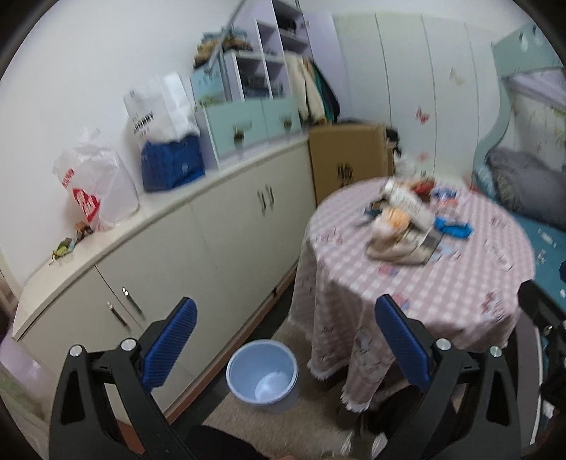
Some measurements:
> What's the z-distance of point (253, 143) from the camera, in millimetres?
About 1034mm from the camera.
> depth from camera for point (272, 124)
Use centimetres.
It's roughly 111.5cm from the lens.
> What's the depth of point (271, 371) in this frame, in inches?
The depth is 31.7in.
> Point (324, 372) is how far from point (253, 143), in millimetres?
Best guess: 1029mm.
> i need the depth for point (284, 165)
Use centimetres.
Point (284, 165) sits about 112.5cm away.
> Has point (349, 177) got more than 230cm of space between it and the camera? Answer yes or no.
No
